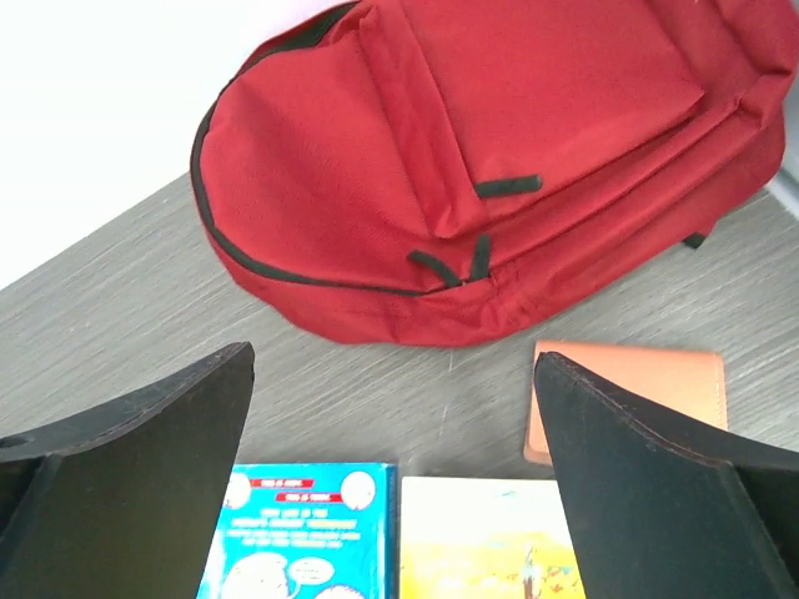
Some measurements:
**Question:** How far past the fingertips, in the pointing direction, is the student bag seen at 498,161? Tell me briefly.
**Answer:** Around 19.8 centimetres to go.

**Question:** What's the lateral misalignment of the student bag seen at 498,161 relative to the jaws? Tell me briefly.
**Answer:** Best guess: 6.7 centimetres right.

